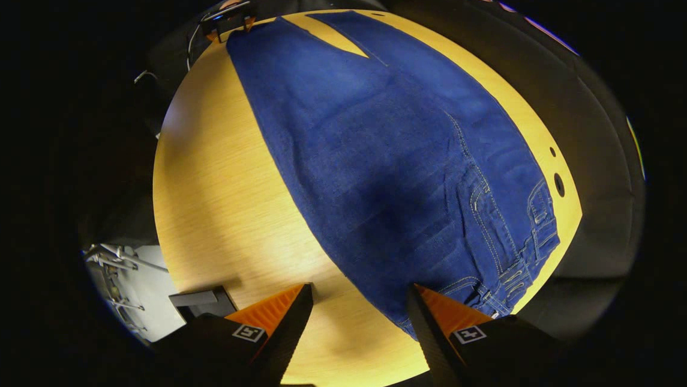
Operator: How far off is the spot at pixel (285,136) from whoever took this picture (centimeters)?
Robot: Roughly 15.2 centimeters
